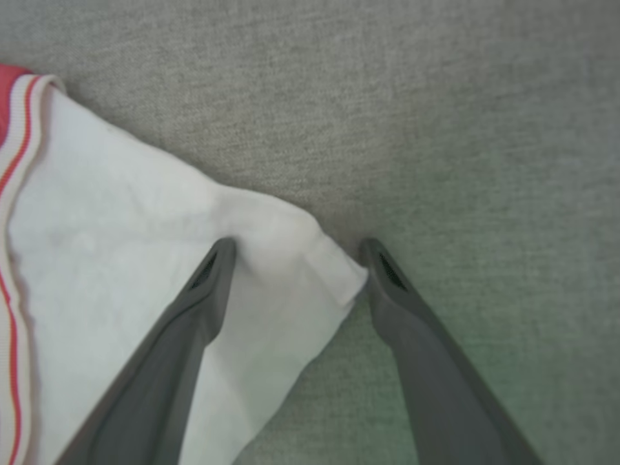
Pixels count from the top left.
(1) Checking: how far is the spot at [207, 241] from my camera right now?
[A] 5.4 cm [B] 9.8 cm
Solution: B
(2) What's the distance to the spot at [278, 143] from the camera position?
[A] 33.6 cm [B] 18.0 cm [C] 9.6 cm
Solution: C
(3) Tell me how far it is between the spot at [278, 143] and the spot at [205, 87].
[A] 3.1 cm [B] 5.5 cm [C] 9.9 cm
Solution: A
(4) What's the camera's distance to the spot at [10, 152]?
[A] 19.1 cm [B] 71.7 cm [C] 9.9 cm [D] 37.0 cm
Solution: C
